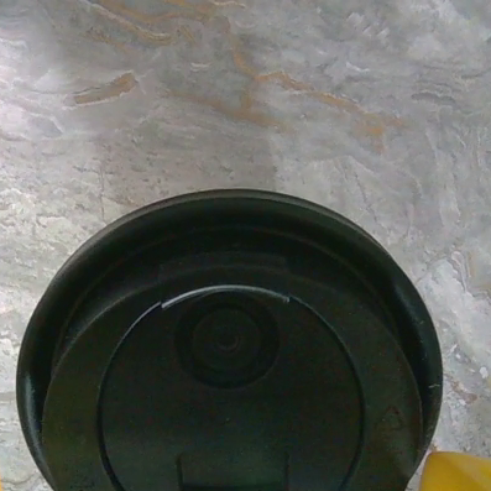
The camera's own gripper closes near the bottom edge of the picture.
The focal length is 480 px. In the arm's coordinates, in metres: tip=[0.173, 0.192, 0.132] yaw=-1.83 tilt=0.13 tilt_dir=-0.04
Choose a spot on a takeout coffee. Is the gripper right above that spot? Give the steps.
Takeout coffee: at (229, 385)
Spot straight below the gripper: (211, 480)
Offset right in the image ≈ 0.004 m
Offset up in the image ≈ 0.021 m
Image right, in the arm's axes = (cos(yaw), sin(yaw)) = (cos(-1.83), sin(-1.83)) = (-0.256, -0.967)
Image up, in the arm's axes = (-sin(yaw), cos(yaw)) = (0.967, -0.256)
Move = offset right * image right + offset up * image up = 0.004 * (-0.256, -0.967) + 0.021 * (0.967, -0.256) = (0.019, -0.009) m
New position = tip + move = (0.173, 0.192) + (0.019, -0.009) = (0.192, 0.183) m
Length of the move = sqrt(0.019^2 + (-0.009)^2) = 0.021 m
Lined up (within 0.02 m)? 0.021 >= 0.02, so no
